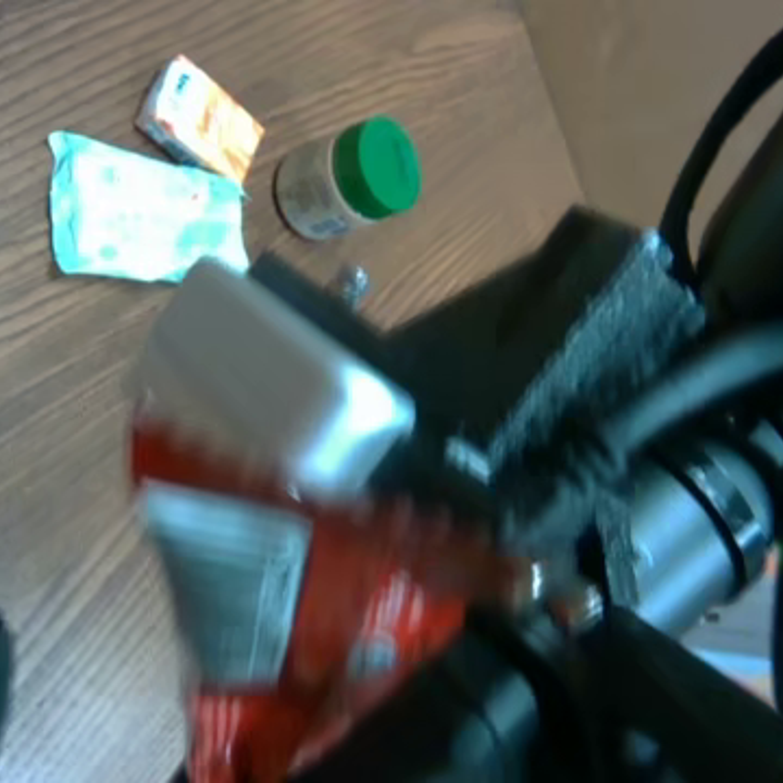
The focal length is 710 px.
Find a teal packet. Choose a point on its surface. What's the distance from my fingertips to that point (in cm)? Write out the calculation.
Where the fingertips would meet: at (281, 643), depth ≈ 9.5 cm
Teal packet: at (144, 214), depth ≈ 41.2 cm
Forward = object depth - fingertip depth = 41.2 - 9.5 = 31.7 cm
Right of the fingertips ≈ -8.3 cm
Down from the fingertips ≈ -13.8 cm
Total distance = √(forward² + right² + down²) = √(31.7² + (-8.3)² + (-13.8)²) = 35.6 cm
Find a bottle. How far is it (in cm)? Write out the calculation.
Position in the image: (346, 183)
Edges: (278, 208), (414, 153)
Span in pixels = √((414 - 278)² + (208 - 153)²) = 147 px
Actual span ≈ 10.1 cm
Depth = focal length · actual span / span in pixels = 710 · 10.1 / 147 = 48.8 cm
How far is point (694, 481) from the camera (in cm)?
13.0
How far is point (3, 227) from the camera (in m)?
0.376
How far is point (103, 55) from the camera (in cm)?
42.8
